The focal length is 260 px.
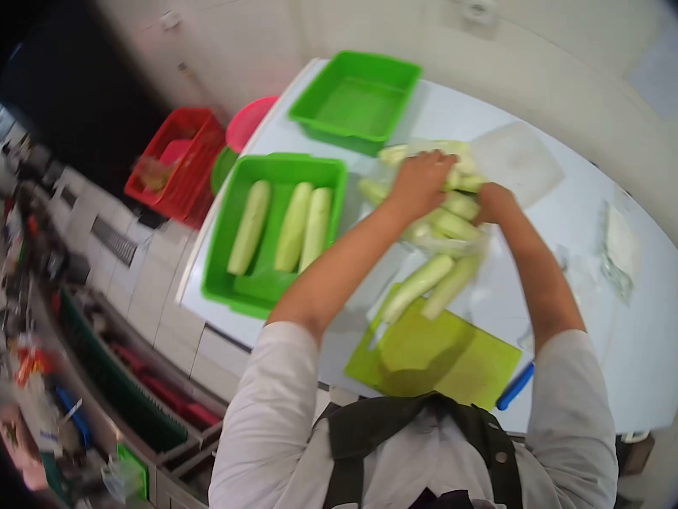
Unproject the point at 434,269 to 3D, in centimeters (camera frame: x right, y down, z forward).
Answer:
(17.1, 2.7, 44.8)

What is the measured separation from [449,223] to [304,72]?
64.0 centimetres

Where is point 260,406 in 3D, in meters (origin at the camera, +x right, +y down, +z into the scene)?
(-0.073, 0.136, 0.199)

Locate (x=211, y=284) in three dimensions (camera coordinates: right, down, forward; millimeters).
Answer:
(-243, 57, 454)

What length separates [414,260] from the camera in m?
0.510

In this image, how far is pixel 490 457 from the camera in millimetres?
163

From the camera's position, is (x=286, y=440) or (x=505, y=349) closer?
(x=286, y=440)

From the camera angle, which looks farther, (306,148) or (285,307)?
(306,148)

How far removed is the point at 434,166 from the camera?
35.7cm

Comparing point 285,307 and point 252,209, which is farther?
point 252,209

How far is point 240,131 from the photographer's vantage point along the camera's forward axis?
0.902 m

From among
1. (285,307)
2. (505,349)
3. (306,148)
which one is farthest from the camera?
(306,148)

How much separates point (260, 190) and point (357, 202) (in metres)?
0.209

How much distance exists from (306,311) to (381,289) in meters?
0.232

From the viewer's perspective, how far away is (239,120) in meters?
0.892

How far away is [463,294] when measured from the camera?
47.2 centimetres

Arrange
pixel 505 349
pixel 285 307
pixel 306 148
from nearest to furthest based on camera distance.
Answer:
pixel 285 307
pixel 505 349
pixel 306 148

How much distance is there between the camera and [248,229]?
51.1cm

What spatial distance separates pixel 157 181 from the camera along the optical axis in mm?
1128

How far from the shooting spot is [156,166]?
113.6 cm

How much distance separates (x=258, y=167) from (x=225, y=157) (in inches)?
29.17

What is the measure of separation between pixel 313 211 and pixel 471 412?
432mm

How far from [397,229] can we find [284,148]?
1.416ft
